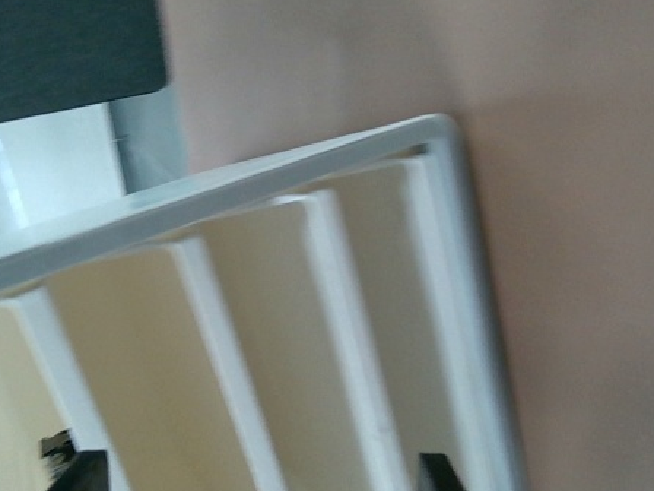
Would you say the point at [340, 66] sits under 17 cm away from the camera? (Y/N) N
